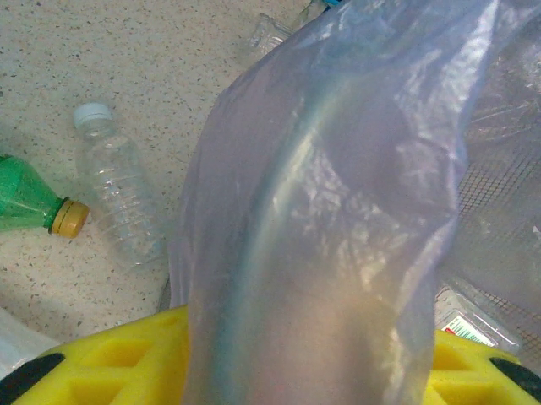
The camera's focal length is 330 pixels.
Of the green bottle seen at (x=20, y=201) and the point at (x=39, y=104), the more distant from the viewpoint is the point at (x=39, y=104).
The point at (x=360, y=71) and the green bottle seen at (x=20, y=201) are 0.272 m apart.
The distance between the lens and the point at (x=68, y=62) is 0.323 m.
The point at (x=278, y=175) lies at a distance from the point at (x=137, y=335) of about 0.047 m.
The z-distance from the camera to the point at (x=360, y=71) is 0.064 m.
